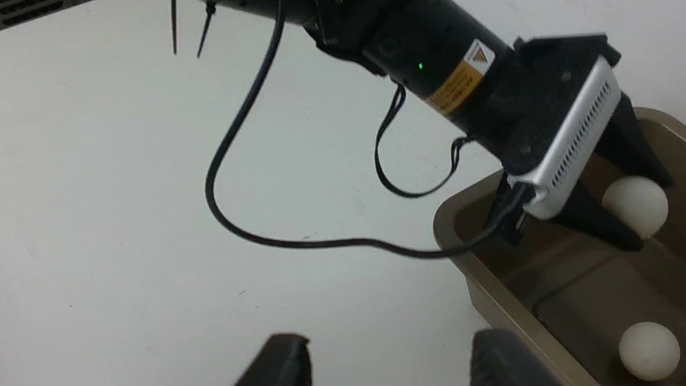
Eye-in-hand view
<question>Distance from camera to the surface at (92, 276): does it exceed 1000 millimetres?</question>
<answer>no</answer>
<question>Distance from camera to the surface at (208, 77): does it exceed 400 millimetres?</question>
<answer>yes</answer>
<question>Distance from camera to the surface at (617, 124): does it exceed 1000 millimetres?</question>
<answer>no</answer>
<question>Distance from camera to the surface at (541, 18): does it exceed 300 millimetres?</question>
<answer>yes</answer>
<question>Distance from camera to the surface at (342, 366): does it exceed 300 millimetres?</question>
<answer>yes</answer>
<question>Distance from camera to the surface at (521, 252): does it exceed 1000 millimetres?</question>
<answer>no</answer>
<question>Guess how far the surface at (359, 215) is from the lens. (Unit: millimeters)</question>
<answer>681 millimetres.</answer>
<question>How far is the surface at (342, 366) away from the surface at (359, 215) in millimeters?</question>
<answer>Around 144 millimetres.</answer>
